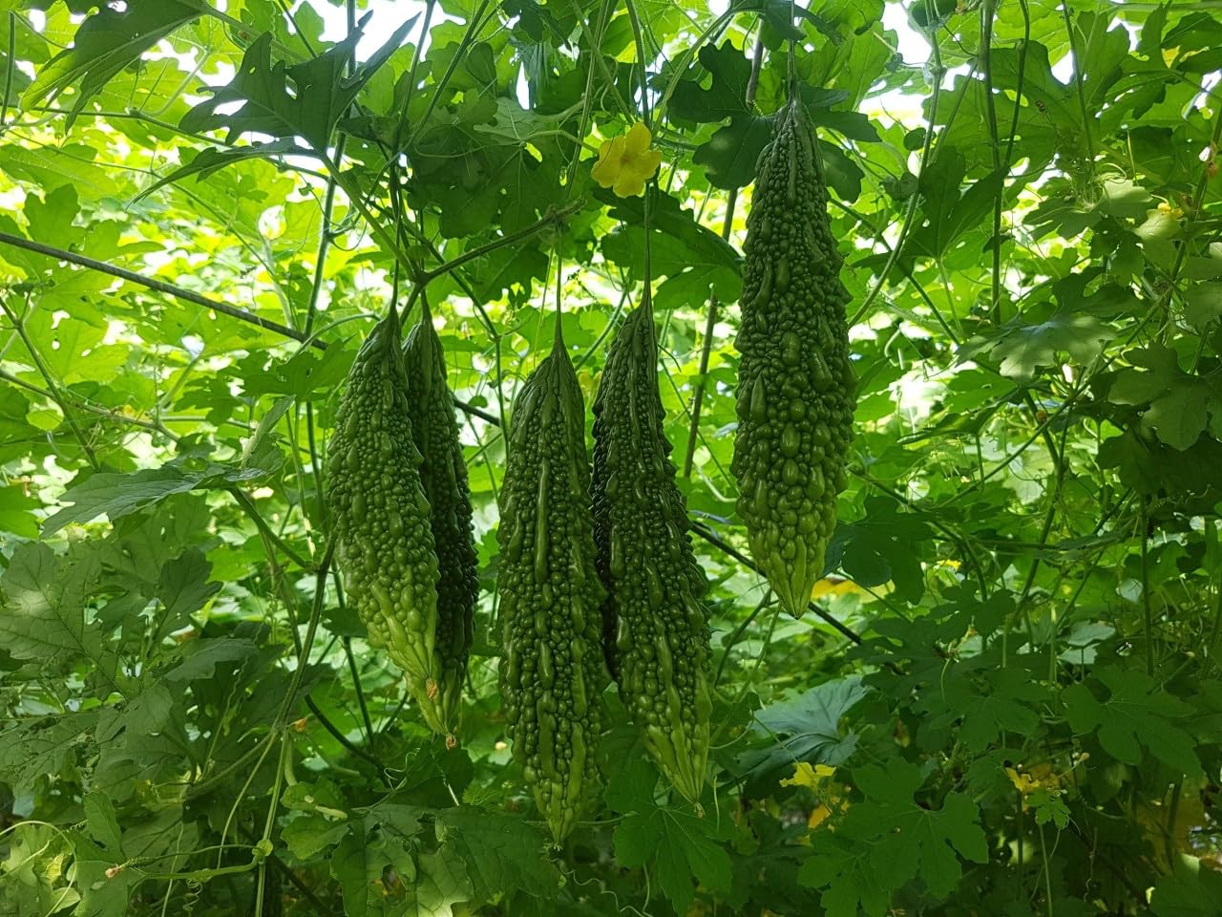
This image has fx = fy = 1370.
i need the depth for the hanging bitter gourd at (790, 367)
1. 25 inches 2. 3 inches 3. 13 inches 4. 6 inches

1

Find the true width of the hanging bitter gourd at (790, 367).
1. 2 inches 2. 1 inch

1

Give me the depth of the green leaf at (295, 104).
1. 26 inches 2. 54 inches 3. 109 inches 4. 222 inches

1

Confirm or deny: the yellow flower at (627, 161) is wider than 0.6 inches.
1. No 2. Yes

2

What's the biggest dimension of the green leaf at (295, 104)?
1. 9 inches 2. 5 inches 3. 16 inches

2

How long is it, the hanging bitter gourd at (790, 367)?
1. 10 inches 2. 17 inches

1

